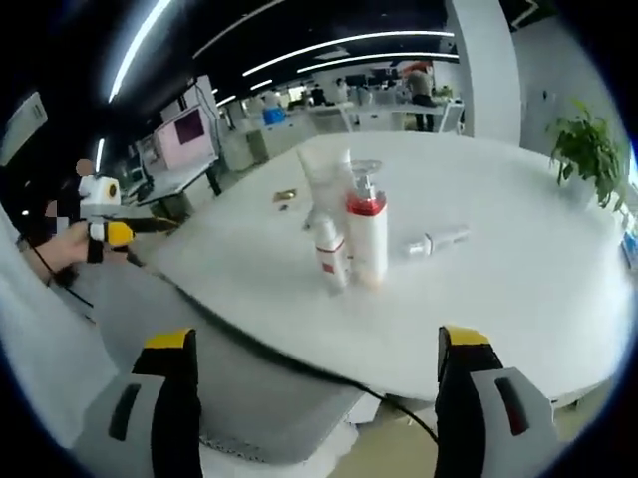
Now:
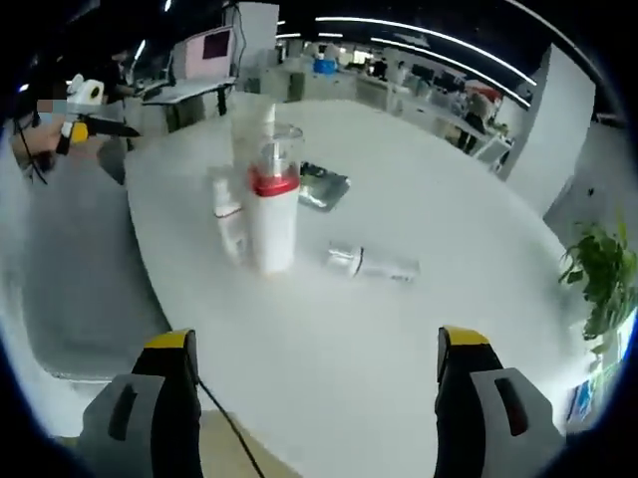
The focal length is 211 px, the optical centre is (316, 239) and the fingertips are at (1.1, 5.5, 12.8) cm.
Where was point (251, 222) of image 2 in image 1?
[356, 244]
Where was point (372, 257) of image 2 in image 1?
[436, 235]
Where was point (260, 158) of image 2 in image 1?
[357, 190]
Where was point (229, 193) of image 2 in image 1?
[334, 228]
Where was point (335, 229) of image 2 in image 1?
[399, 230]
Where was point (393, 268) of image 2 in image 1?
[452, 235]
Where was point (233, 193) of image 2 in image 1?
[337, 227]
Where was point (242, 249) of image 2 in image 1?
[348, 272]
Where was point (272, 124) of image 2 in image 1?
[350, 164]
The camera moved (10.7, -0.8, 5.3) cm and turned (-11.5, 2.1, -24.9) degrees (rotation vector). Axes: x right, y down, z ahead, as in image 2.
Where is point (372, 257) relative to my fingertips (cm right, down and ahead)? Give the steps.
Same point in image 1: (436, 235)
Lens distortion: too large to triangulate
Depth by eye ≈ 24.7 cm
Right of the camera ≈ 6.8 cm
Down from the camera ≈ 2.2 cm
From the fingertips = (right, down, depth) - fingertips = (6.8, 2.2, 24.7) - (1.1, 5.5, 12.8) = (5.7, -3.3, 11.9) cm
If I closed now, would that point be between the fingertips? no
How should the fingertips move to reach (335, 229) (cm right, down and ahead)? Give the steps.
Same point in image 1: (399, 230)
Lens distortion: too large to triangulate
Depth by eye ≈ 31.2 cm
Right of the camera = (x - centre x) × depth / focal length = (335 - 316) × 31.2 / 211 = 2.8 cm
Down from the camera = (y - centre y) × depth / focal length = (229 - 239) × 31.2 / 211 = -1.5 cm
From the fingertips = (right, down, depth) - fingertips = (2.8, -1.5, 31.2) - (1.1, 5.5, 12.8) = (1.7, -7.0, 18.4) cm
If I closed now, would that point be between the fingertips? no
